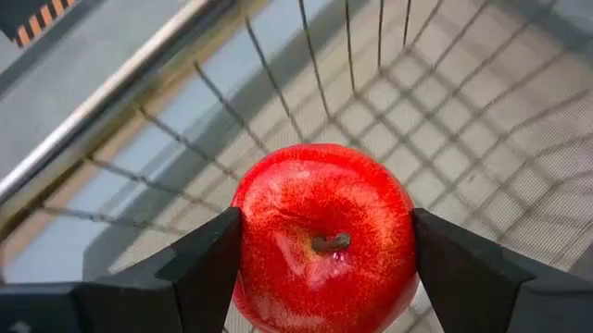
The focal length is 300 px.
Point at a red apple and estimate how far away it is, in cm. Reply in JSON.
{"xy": [328, 280], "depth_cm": 9.0}
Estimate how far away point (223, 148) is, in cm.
23.7
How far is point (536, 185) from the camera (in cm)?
21.7
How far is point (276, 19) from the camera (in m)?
0.247
